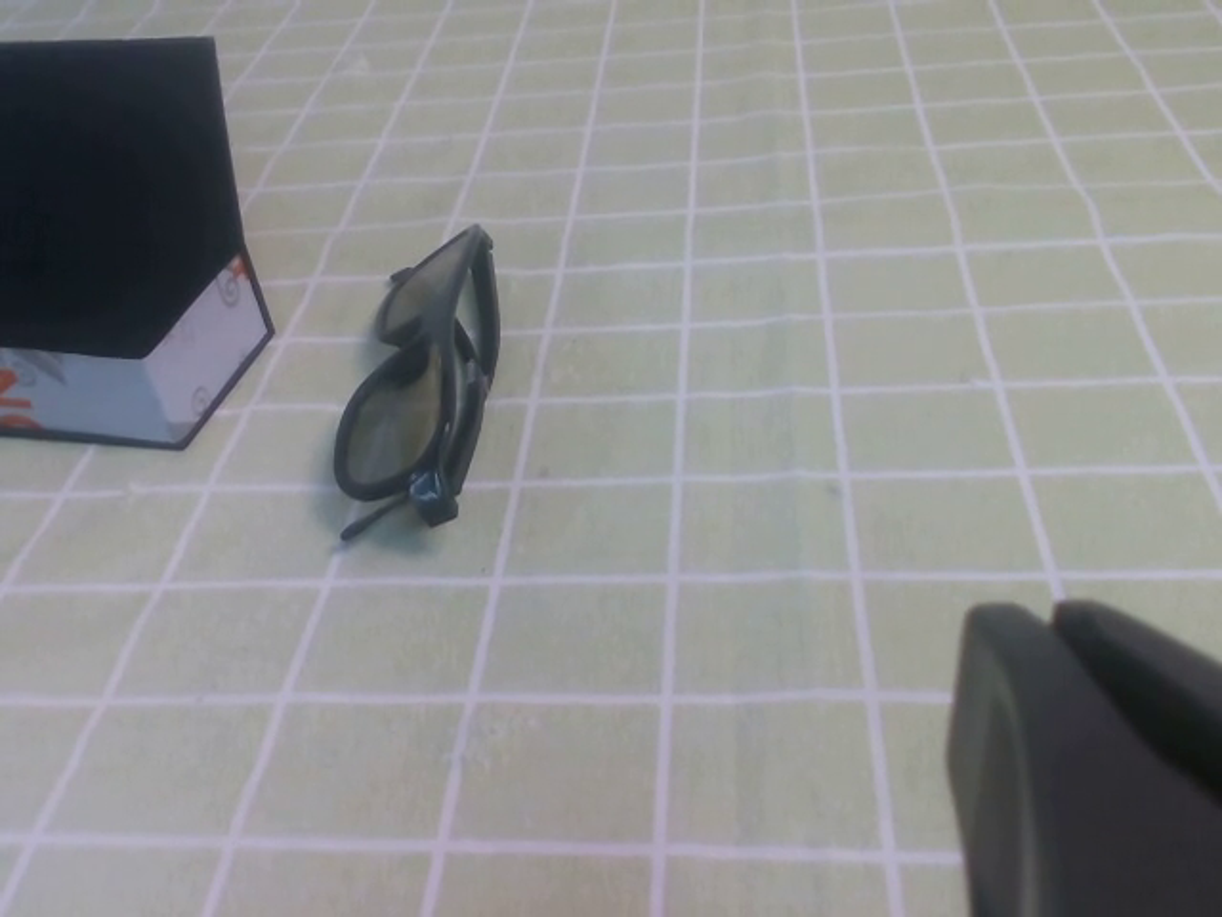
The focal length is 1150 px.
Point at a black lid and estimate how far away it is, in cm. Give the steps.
Location: (121, 218)
Edges: (121, 41), (121, 356)
Size in the image = 356 - 41 = 315 px
Real size ≈ 10.2 cm
Depth = focal length · real size / size in the image = 1150 · 10.2 / 315 = 37.2 cm
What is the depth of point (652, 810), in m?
0.269
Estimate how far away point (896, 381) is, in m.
0.374
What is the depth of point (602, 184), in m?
0.495
